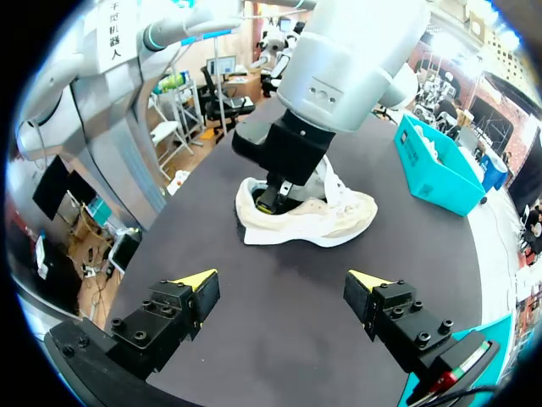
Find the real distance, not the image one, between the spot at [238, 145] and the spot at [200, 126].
about 2265 mm
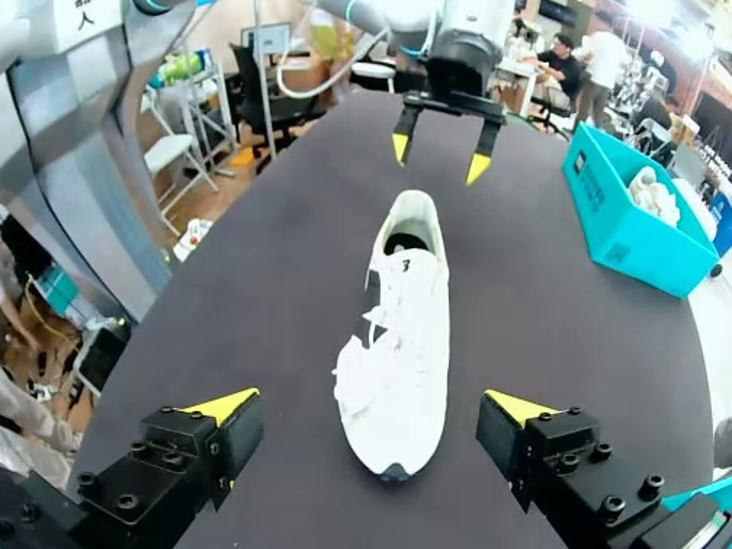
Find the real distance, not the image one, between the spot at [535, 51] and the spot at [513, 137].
about 2416 mm
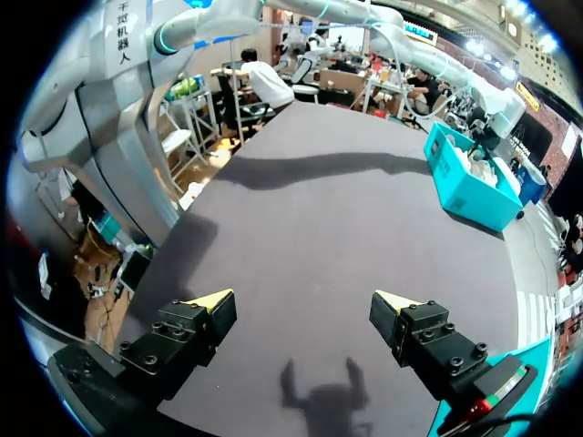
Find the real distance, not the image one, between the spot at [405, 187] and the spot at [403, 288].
about 305 mm
